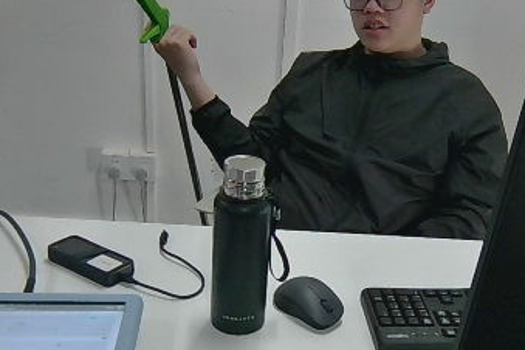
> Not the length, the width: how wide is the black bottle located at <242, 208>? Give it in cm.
Approx. 7 cm.
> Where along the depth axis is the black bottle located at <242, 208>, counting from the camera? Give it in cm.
Approx. 84 cm.
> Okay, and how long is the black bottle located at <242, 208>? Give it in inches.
Approx. 9 in.
